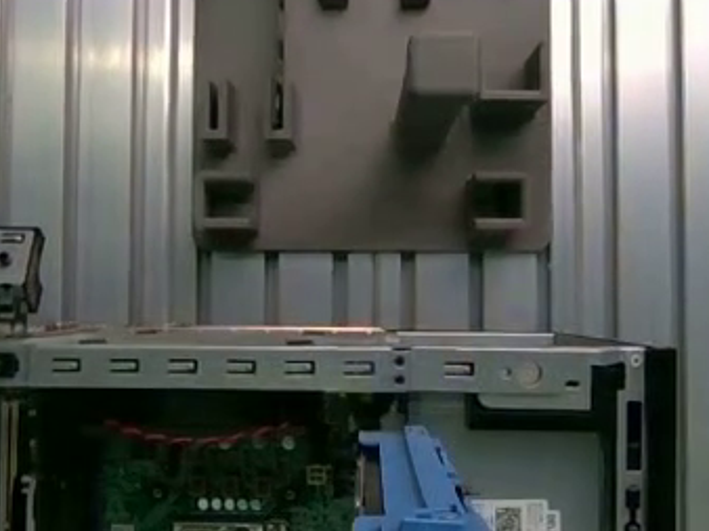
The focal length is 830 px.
Does the point at (504, 286) appear deeper in the image than the point at (464, 72)? Answer yes or no.
Answer: yes
The point at (481, 257) is how far from the camera?
Answer: Roughly 48.8 cm from the viewpoint.
Please estimate how far the point at (481, 257) lies from the point at (183, 504).
Answer: It's about 22.1 cm.
Tell me how far into the scene the point at (496, 391) sits, measured from the camera.
Answer: About 31.0 cm from the camera.
Could you check if the point at (517, 7) is closer to the camera than 34 cm? Answer yes or no.
Answer: no
What distance is the point at (183, 504) from the camera at?
Answer: 46.1 cm or so.
Judging from the image, how far is the point at (63, 525) from the point at (496, 391)?
Answer: Looks like 24.2 cm.
